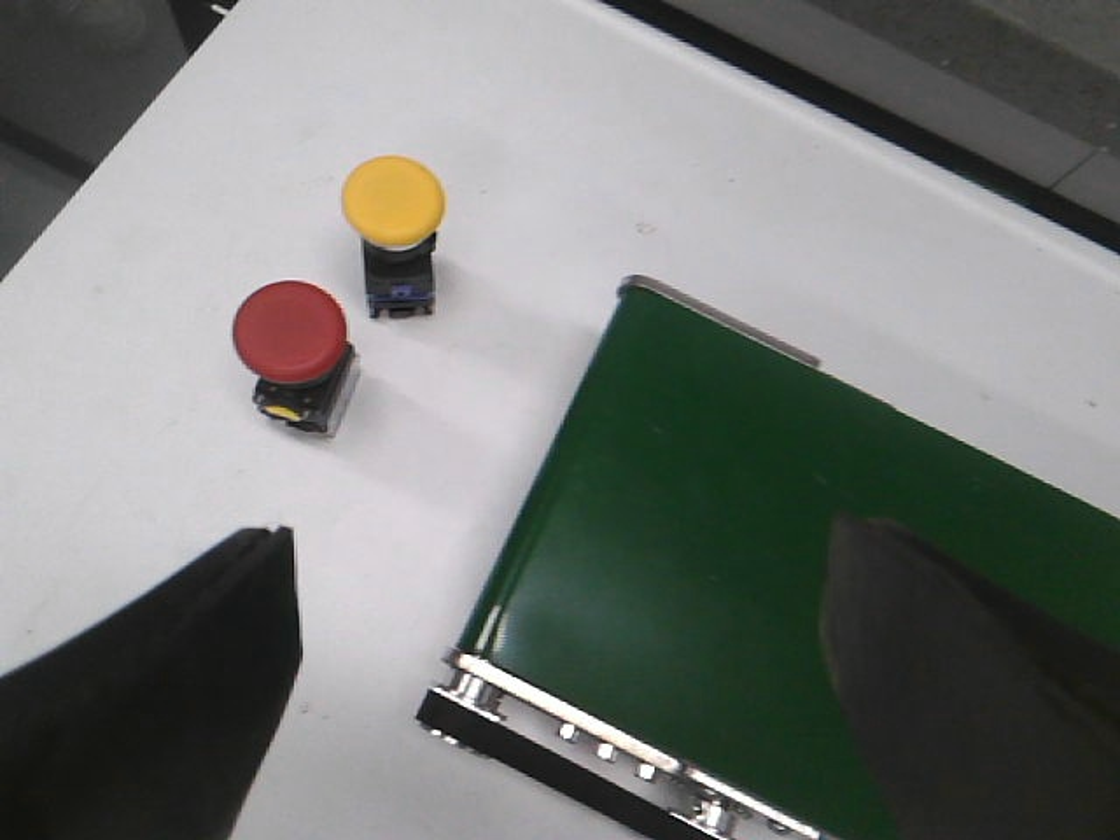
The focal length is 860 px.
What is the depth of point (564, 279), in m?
0.403
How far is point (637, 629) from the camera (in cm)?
28.6
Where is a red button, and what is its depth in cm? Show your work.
Position in the image: (289, 324)
Edges: (233, 332), (345, 332)
Span in the image = 345 - 233 = 112 px
Physical span ≈ 3.7 cm
Distance from the camera = focal length * physical span / span in the image = 860 * 3.7 / 112 = 28.4 cm
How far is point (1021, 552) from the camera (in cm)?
31.5
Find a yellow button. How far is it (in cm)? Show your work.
Position in the image: (391, 196)
Edges: (343, 201), (443, 201)
Span in the image = 443 - 343 = 100 px
Physical span ≈ 3.7 cm
Distance from the camera = focal length * physical span / span in the image = 860 * 3.7 / 100 = 31.8 cm
